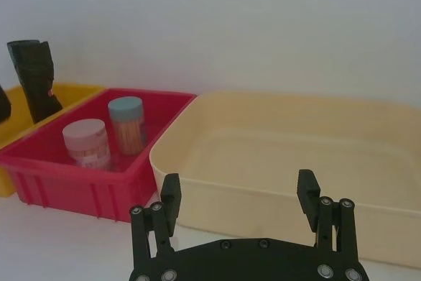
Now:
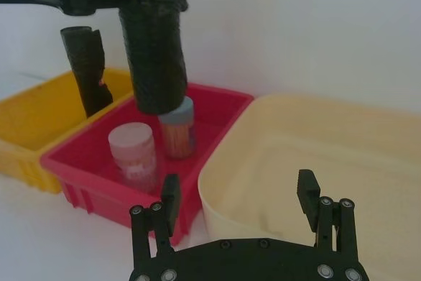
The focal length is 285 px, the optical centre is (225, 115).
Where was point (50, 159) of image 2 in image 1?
[5, 155]
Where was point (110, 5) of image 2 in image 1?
moved
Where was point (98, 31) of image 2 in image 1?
[46, 42]
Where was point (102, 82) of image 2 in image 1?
[51, 92]
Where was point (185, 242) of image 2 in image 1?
hidden
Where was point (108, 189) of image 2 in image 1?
[65, 171]
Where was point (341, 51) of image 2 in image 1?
[265, 49]
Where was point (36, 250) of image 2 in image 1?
out of view
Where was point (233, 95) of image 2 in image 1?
[178, 95]
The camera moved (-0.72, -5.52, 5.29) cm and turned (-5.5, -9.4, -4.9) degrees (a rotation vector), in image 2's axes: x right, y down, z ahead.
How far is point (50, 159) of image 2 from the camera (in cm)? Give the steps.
In image 1: (5, 155)
Lens distortion: small
Corrected for the turn = (5, 155) rotated by (5.5, 9.4, 4.9) degrees = (72, 110)
Disparity in y = 110 - 159 = -49 px
Pixels from centre = 110 - 115 = -5 px
Depth = (focal length * move down - pixels from centre * move ahead) / disparity = (285 * (-5.52) - (-5) * 5.29) / (-49) = (-1573.2 - (-26.45)) / (-49) = -1546.75 / (-49) = 31.6 cm
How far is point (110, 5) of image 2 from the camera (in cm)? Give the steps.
In image 1: it moved, so can't triangulate
Depth by eye ~ 18.5 cm
